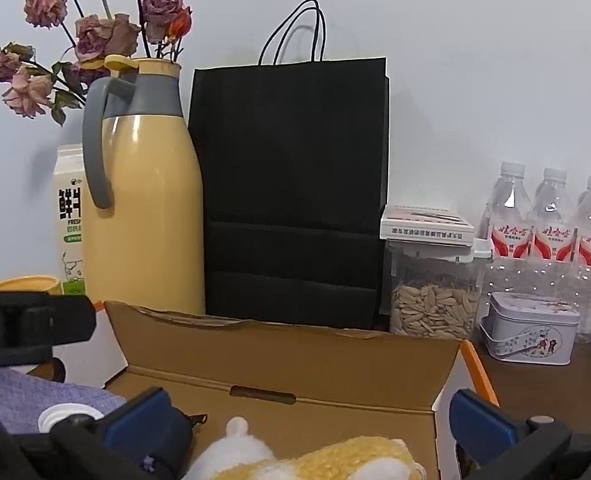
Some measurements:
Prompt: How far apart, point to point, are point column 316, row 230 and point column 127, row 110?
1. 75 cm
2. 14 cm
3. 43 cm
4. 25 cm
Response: 4

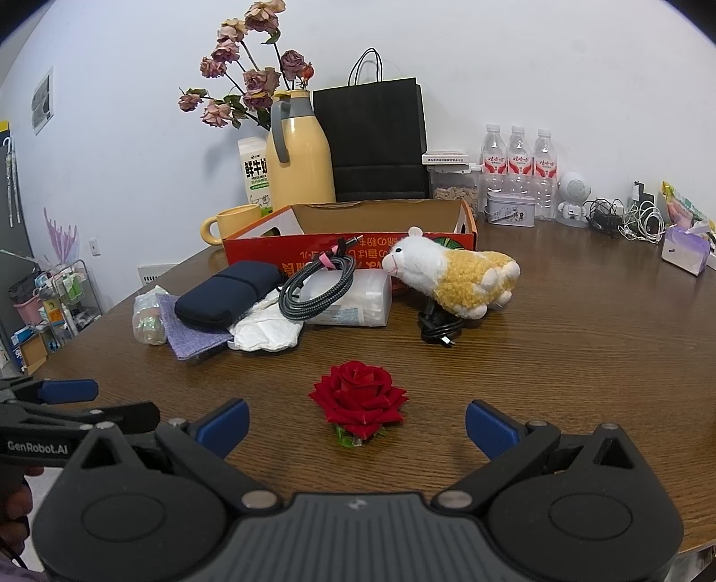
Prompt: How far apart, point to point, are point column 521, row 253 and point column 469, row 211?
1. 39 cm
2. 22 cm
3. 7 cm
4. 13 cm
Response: 4

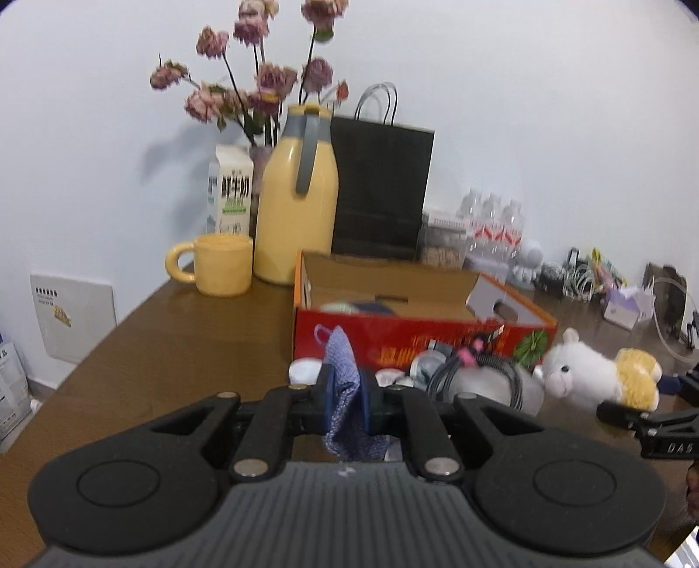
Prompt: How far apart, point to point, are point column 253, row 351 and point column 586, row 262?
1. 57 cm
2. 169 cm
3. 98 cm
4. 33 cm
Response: 3

